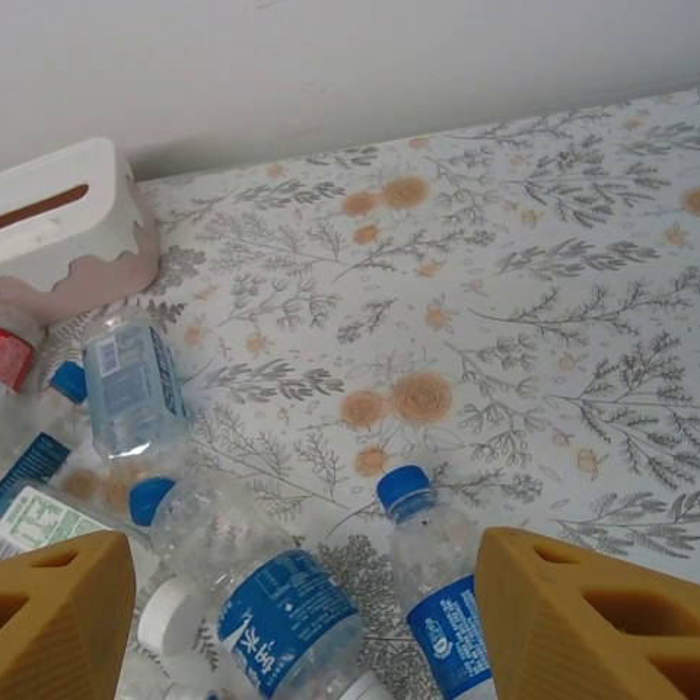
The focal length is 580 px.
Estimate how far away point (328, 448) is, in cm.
38.6
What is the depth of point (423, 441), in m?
0.371
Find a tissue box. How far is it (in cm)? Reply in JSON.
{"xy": [53, 236], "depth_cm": 45.4}
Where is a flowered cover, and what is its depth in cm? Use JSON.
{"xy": [515, 306], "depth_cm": 40.8}
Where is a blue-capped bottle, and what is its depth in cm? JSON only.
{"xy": [289, 626], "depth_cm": 27.1}
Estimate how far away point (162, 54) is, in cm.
53.4
